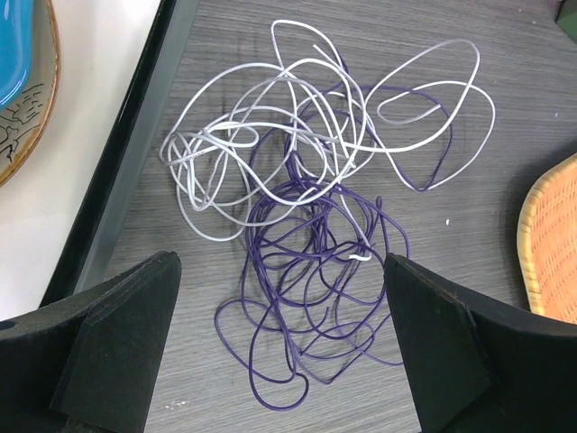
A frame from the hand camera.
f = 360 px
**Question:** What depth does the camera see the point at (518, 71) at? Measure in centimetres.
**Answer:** 32.1cm

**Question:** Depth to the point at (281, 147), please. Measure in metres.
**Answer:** 0.239m

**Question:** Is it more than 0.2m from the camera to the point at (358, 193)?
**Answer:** yes

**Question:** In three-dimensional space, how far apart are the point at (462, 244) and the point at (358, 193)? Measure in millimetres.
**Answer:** 120mm

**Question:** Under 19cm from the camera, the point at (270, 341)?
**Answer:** no

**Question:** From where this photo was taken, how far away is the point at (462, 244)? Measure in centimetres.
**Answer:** 31.3cm

